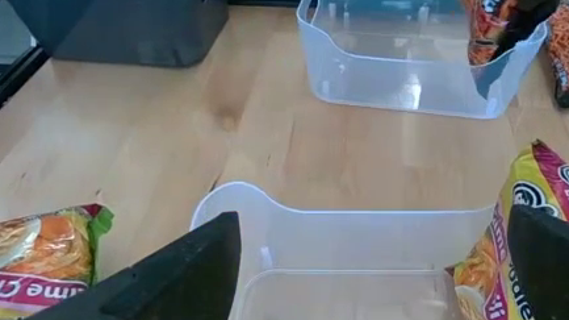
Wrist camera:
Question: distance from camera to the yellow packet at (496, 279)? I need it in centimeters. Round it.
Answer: ~19 centimeters.

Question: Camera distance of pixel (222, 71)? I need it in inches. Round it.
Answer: ~17 inches.

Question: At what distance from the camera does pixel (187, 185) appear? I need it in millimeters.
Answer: ~341 millimeters.

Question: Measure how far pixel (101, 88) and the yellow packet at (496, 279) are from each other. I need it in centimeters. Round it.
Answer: ~39 centimeters.

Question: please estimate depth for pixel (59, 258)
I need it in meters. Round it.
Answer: ~0.24 meters.

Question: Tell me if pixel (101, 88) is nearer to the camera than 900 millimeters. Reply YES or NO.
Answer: YES.

